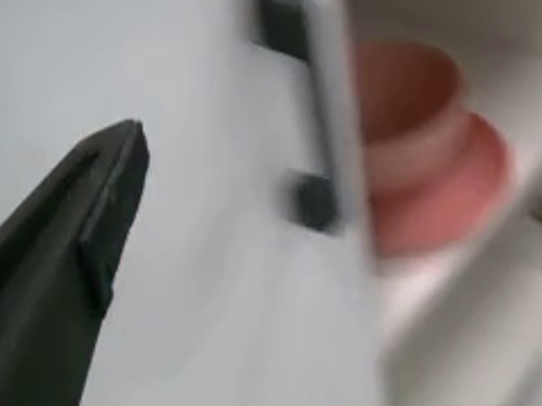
**Question:** What's the distance from my viewpoint to the bowl located at column 413, row 87? A rough figure will do. Answer in a sentence.
**Answer:** The bowl located at column 413, row 87 sits about 0.60 metres away.

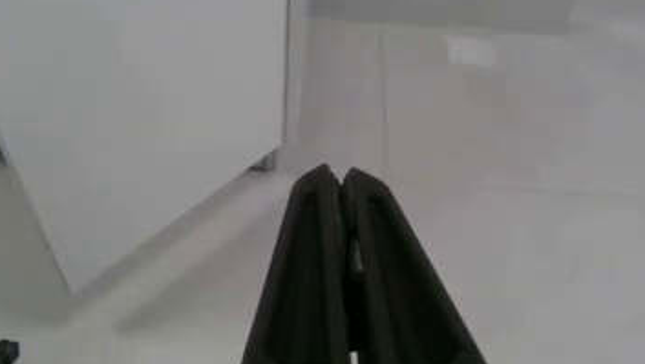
**Question:** What's the distance from my viewpoint to point column 614, row 55? A rough figure will do. Answer in a sentence.
**Answer:** Point column 614, row 55 sits about 1.34 metres away.

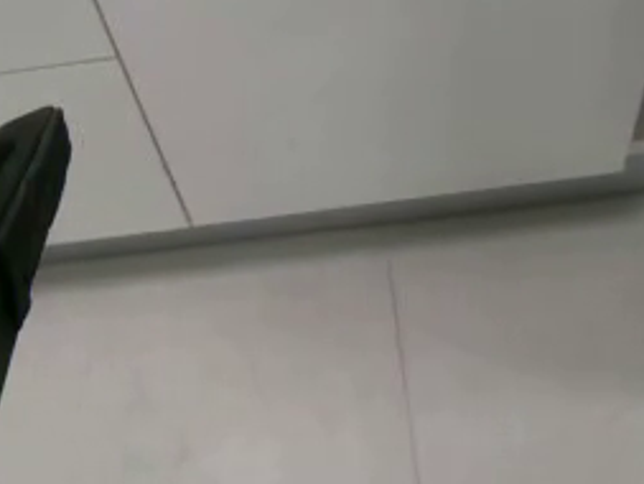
**Question:** What's the distance from my viewpoint to point column 281, row 240? A rough figure will do. Answer in a sentence.
**Answer:** Point column 281, row 240 sits about 0.88 metres away.

